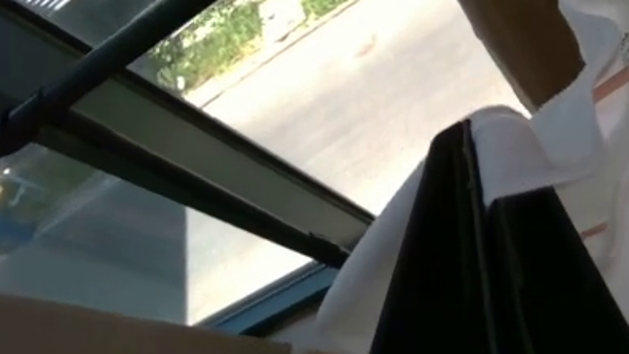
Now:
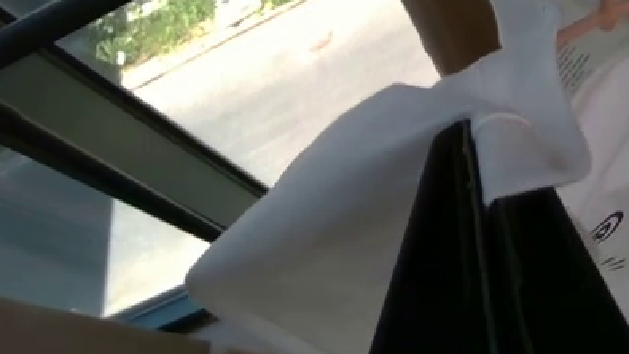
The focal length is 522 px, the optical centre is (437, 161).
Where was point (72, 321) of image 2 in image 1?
[168, 330]
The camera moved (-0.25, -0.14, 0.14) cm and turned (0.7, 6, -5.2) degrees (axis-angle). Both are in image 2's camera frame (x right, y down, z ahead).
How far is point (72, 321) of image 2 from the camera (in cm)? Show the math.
Same point in image 1: (168, 330)
Lens distortion: small
Without the rotation = (168, 330) rotated by (-0.7, -6, 5.2) degrees = (77, 319)
Parallax in x = 77 - 72 = 5 px, too small to triangulate
Depth by eye: about 115.4 cm
